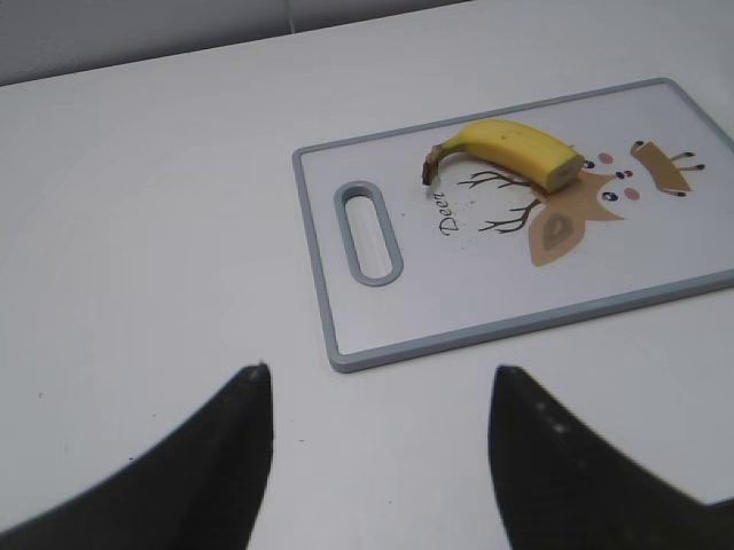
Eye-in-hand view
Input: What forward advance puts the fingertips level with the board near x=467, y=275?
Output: 27.7 centimeters.
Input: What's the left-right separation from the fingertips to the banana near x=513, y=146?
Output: Right by 11.1 centimeters.
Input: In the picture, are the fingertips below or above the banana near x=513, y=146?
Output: Below.
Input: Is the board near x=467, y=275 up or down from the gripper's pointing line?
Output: Down.
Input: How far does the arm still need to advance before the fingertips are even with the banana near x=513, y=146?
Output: 35.4 centimeters.
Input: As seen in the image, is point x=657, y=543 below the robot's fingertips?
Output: Yes.
